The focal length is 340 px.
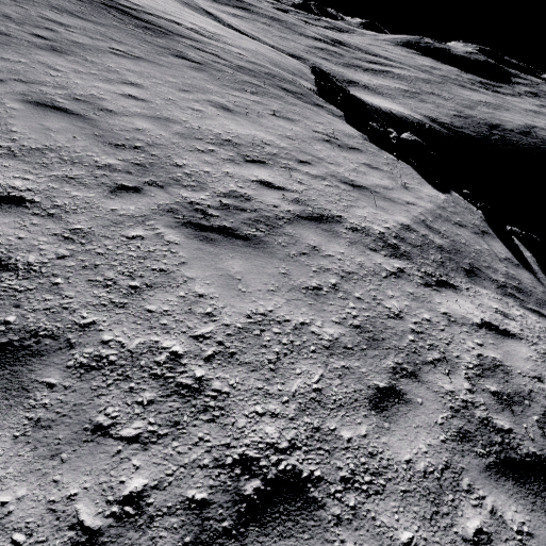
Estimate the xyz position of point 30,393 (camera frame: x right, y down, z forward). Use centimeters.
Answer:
(-163, 82, 241)

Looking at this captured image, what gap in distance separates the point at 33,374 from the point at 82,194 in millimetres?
2619

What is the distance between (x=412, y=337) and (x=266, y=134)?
6.29 m

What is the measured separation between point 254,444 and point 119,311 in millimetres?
1655

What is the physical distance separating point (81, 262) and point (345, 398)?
2.83 meters

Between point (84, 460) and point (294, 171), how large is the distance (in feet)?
19.5

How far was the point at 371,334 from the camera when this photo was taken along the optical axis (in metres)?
3.61

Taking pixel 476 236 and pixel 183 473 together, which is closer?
pixel 183 473

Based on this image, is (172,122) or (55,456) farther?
(172,122)

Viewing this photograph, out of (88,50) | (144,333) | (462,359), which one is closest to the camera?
(144,333)

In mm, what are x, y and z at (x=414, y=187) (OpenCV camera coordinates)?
(3673, -2191, 8584)

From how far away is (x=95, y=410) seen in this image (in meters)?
2.41

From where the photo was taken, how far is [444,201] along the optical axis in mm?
8417

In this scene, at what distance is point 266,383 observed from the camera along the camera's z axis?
2857 mm

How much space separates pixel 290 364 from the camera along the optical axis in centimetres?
306

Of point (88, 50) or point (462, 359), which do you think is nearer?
point (462, 359)

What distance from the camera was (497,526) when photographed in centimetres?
234

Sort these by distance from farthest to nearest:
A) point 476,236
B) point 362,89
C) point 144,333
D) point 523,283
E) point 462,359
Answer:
point 362,89
point 476,236
point 523,283
point 462,359
point 144,333

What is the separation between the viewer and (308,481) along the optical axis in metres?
2.32

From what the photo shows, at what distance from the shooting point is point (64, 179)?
180 inches

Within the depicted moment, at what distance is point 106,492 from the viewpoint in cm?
205

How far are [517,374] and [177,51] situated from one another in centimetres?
1439

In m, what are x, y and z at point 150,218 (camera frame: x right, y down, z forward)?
(-1.49, -0.67, 4.34)
